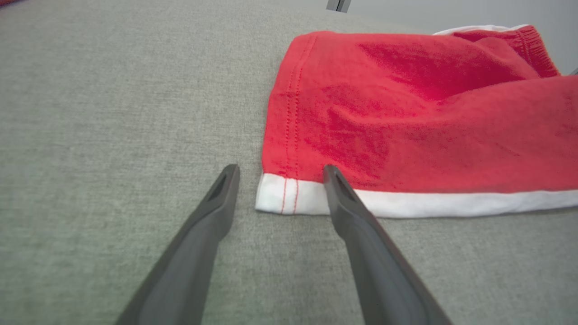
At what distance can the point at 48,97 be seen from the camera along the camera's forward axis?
0.386 ft

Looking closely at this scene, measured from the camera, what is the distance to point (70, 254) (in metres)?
0.08

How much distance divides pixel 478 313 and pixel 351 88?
0.419 ft

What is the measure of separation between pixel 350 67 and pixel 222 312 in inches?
5.40

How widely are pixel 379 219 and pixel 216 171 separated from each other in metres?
0.09

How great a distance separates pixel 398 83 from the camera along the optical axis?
0.14m

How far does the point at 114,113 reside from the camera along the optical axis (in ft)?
0.39

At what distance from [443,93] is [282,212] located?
12.8cm

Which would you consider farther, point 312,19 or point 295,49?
point 312,19

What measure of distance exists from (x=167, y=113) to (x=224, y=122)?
0.106 feet

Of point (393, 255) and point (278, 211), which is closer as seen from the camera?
point (393, 255)

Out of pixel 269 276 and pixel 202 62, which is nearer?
pixel 269 276

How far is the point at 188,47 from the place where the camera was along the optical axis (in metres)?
0.17

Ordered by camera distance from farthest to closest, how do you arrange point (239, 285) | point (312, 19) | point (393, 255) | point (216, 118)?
point (312, 19) > point (216, 118) > point (239, 285) > point (393, 255)

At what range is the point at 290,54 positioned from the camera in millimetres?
150

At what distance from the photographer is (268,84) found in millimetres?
155

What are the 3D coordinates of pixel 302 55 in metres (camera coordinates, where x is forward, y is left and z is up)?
(0.145, -0.010, 0.067)

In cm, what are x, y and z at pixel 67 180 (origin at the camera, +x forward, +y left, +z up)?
(9.4, 9.8, -1.1)

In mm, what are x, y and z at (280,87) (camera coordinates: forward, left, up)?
(136, 5, 43)

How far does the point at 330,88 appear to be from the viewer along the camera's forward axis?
126 mm

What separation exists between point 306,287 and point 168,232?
0.06m

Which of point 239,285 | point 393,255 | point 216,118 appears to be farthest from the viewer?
point 216,118

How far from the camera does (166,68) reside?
0.486 feet
